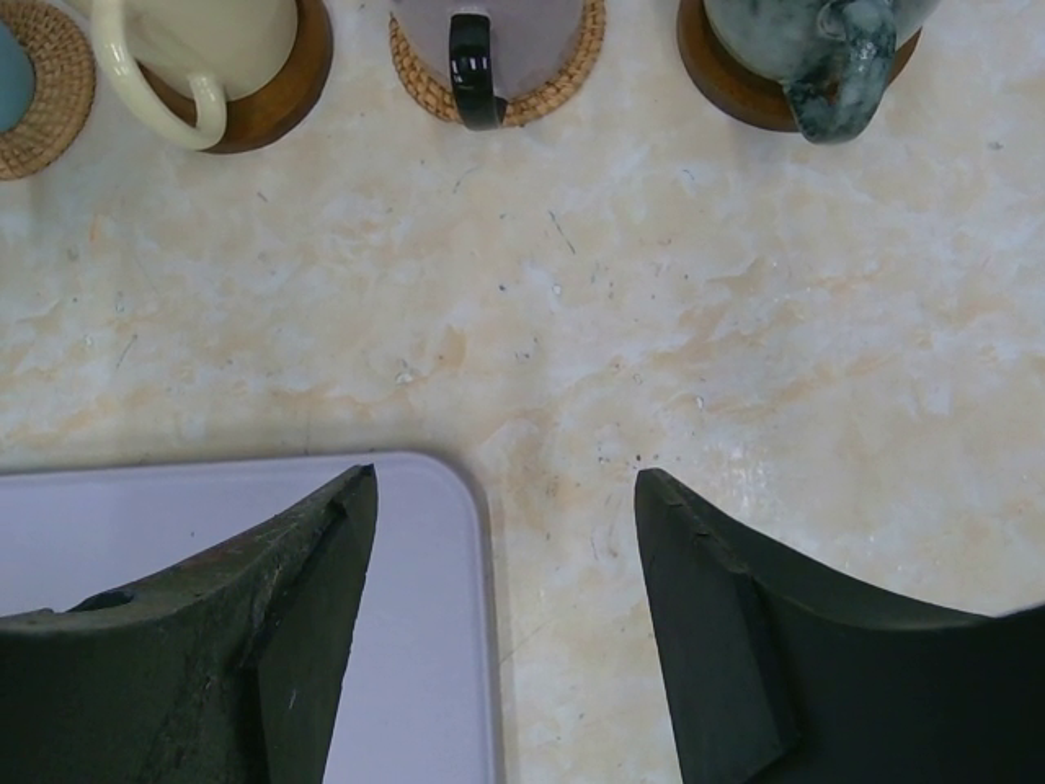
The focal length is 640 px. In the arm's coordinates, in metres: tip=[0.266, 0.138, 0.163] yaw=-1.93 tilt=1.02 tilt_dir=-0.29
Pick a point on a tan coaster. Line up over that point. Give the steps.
Tan coaster: pixel (422, 85)
Spot straight below the gripper: (548, 486)
Offset right in the picture ≈ -0.060 m
Offset up in the picture ≈ 0.195 m
Picture right, in the arm's axes = (cos(yaw), sin(yaw)) = (cos(-1.93), sin(-1.93)) = (-0.352, -0.936)
Picture up, in the arm's axes = (-sin(yaw), cos(yaw)) = (0.936, -0.352)
Move = offset right × picture right + offset up × picture up = -0.060 × (-0.352, -0.936) + 0.195 × (0.936, -0.352) = (0.204, -0.012) m
Target = tip + move = (0.266, 0.138) + (0.204, -0.012) = (0.470, 0.126) m
Distance to move = √(0.204² + (-0.012)²) = 0.204 m
Lined up before moving (within 0.02 m)? 0.204 ≥ 0.02, so no
